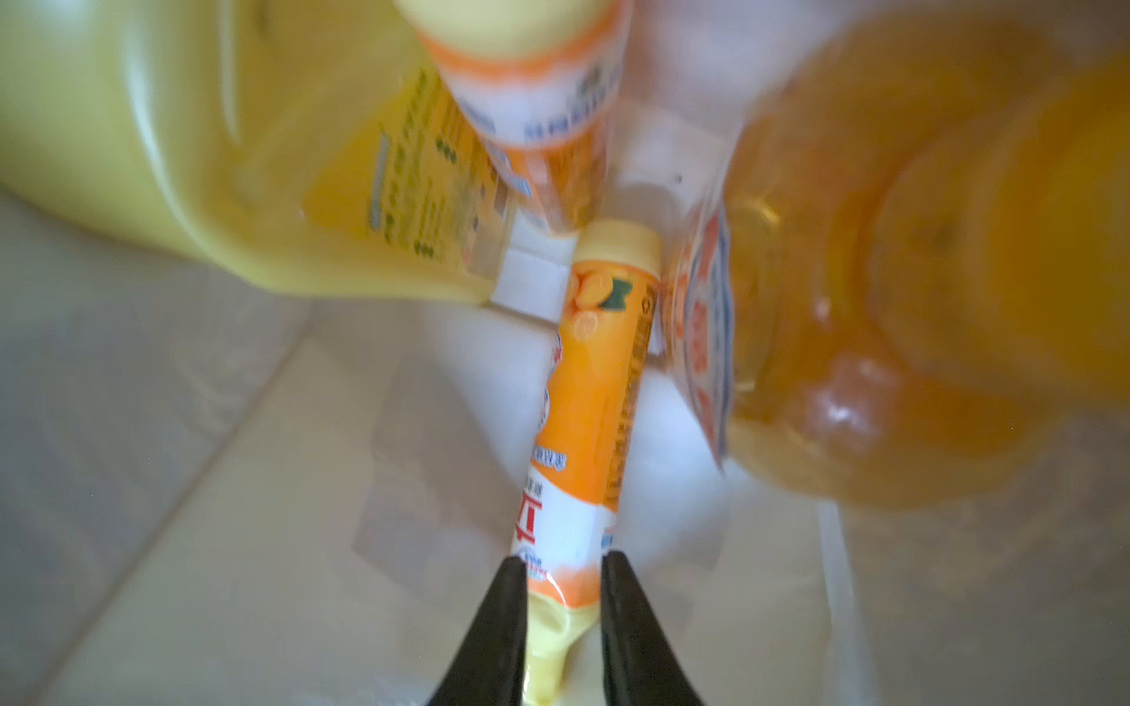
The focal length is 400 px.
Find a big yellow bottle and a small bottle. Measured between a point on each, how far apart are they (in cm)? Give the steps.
Big yellow bottle: pixel (253, 136), depth ≈ 7.3 cm
Small bottle: pixel (571, 493), depth ≈ 19.9 cm
Offset across the image ≈ 12.1 cm
Depth offset = 19.9 - 7.3 = 12.6 cm
Straight-line distance = √(offset across the image² + depth offset²) = √(12.1² + 12.6²) = 17.5 cm
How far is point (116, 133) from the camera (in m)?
0.066
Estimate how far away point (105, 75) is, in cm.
6.1
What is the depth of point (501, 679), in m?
0.069
